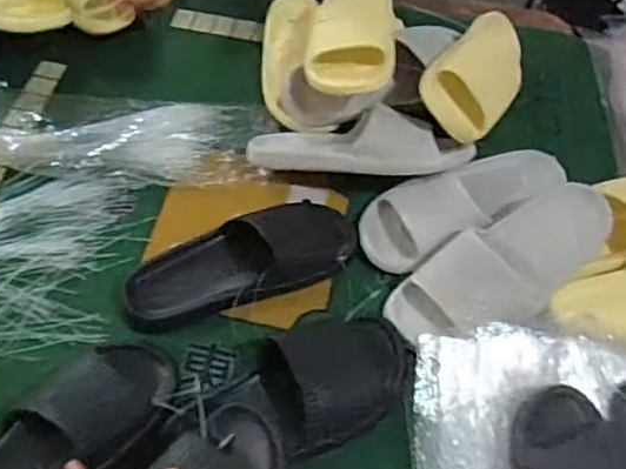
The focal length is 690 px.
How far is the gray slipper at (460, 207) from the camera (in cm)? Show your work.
Edges: (367, 258), (547, 153)
Real span across the view: about 23.7 cm
Span in pixels = sqrt((547 - 367)^2 + (258 - 153)^2) = 208 px
Distance = focal length * real span / span in pixels = 690 * 23.7 / 208 = 78.6 cm
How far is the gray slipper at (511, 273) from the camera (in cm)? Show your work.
Edges: (394, 326), (613, 219)
Real span across the view: about 25.4 cm
Span in pixels = sqrt((613 - 394)^2 + (326 - 219)^2) = 244 px
Distance = focal length * real span / span in pixels = 690 * 25.4 / 244 = 71.8 cm
